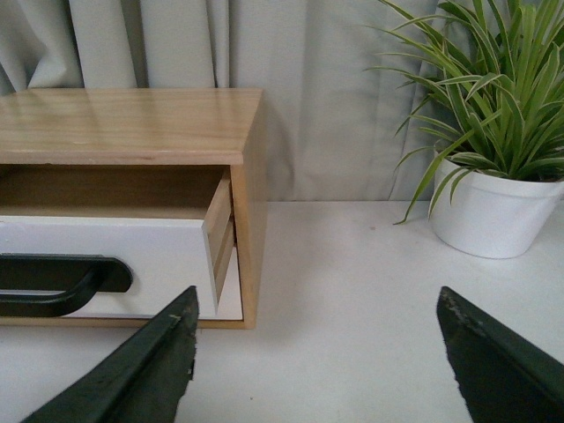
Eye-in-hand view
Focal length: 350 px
Prompt: Give the pixel coordinates of the drawer.
Response: x=115, y=248

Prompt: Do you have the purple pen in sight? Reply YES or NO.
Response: NO.

